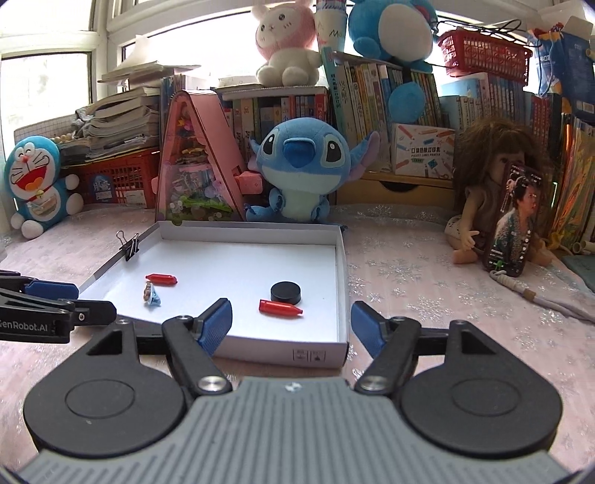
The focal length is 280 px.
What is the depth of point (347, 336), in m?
0.21
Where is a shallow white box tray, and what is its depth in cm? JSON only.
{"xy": [234, 261], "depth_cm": 38.3}
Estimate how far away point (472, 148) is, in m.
0.35
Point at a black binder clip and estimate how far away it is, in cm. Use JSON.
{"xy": [129, 246], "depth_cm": 35.3}
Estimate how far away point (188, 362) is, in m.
0.06
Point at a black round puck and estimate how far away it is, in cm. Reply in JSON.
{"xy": [286, 291], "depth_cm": 30.4}
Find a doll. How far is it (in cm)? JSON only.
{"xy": [490, 143], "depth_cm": 33.0}
